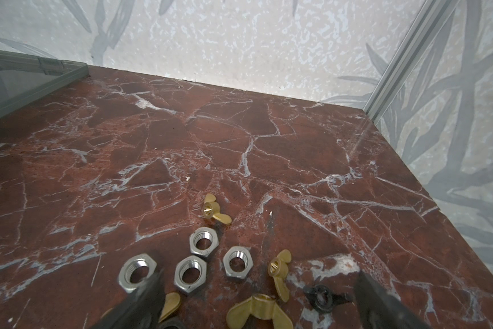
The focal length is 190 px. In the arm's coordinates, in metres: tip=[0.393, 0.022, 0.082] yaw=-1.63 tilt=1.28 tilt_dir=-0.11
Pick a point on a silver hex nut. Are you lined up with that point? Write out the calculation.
Silver hex nut: pixel (204, 232)
Going straight down, the gripper lands at: (240, 317)
Error right in the picture: about -0.036 m
Error up in the picture: about 0.059 m
Picture right, in the arm's axes = (cos(yaw), sin(yaw)) = (cos(-1.63), sin(-1.63)) = (-0.059, -0.998)
Picture up, in the arm's axes = (-sin(yaw), cos(yaw)) = (0.998, -0.059)
Move = error right * picture right + error up * picture up = -0.036 * (-0.059, -0.998) + 0.059 * (0.998, -0.059) = (0.061, 0.032) m
Target = tip + move = (0.393, 0.022) + (0.061, 0.032) = (0.454, 0.054) m
Length of the move = sqrt(0.061^2 + 0.032^2) = 0.069 m
Lined up (within 0.02 m)? 0.069 >= 0.02, so no
